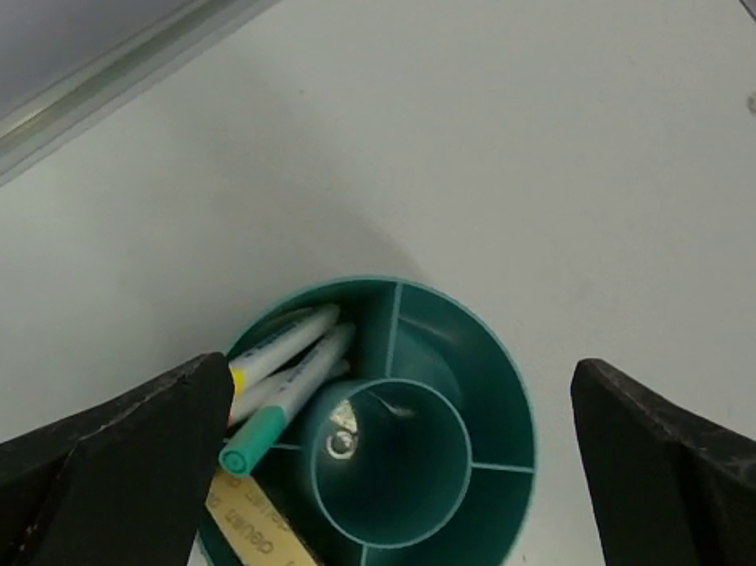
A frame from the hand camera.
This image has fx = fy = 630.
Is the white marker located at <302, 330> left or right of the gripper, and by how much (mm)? Around 47 millimeters to the left.
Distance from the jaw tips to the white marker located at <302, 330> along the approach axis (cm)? 8.2 centimeters in the pointing direction.
